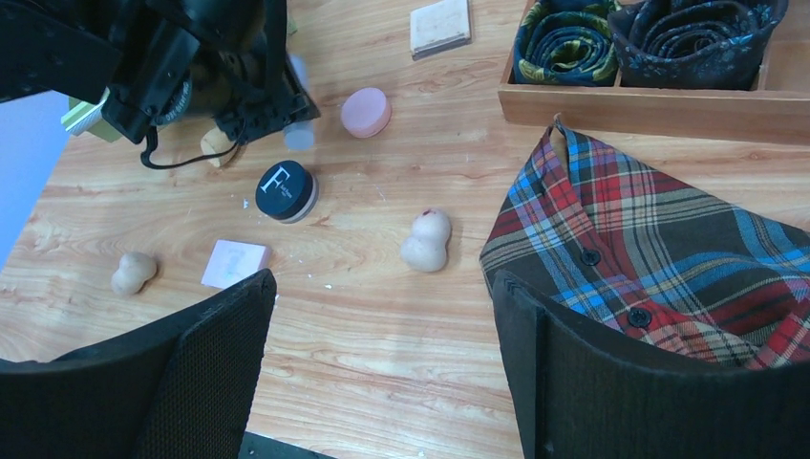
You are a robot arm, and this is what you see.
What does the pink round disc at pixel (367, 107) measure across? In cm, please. 5.3cm.
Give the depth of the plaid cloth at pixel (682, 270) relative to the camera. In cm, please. 26.0cm.
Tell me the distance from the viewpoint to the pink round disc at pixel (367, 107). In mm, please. 434mm.
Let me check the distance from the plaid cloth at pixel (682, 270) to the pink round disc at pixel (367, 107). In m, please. 0.317m.
